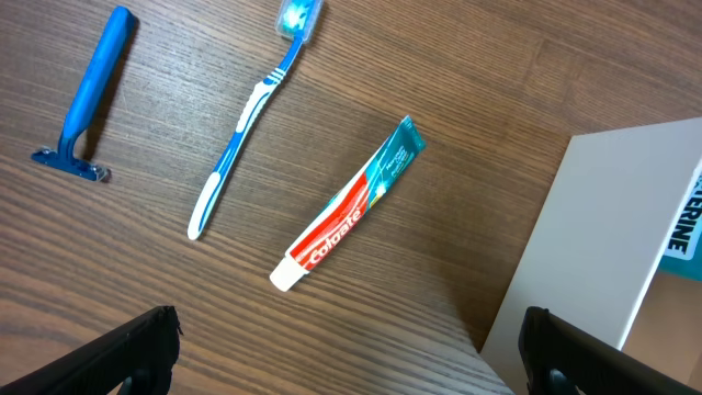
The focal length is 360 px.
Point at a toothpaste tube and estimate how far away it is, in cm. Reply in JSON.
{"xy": [362, 192], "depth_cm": 23.6}
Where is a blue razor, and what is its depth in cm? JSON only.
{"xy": [59, 159], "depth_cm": 22.1}
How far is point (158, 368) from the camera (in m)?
0.09
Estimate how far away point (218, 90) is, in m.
0.24
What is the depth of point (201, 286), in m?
0.25
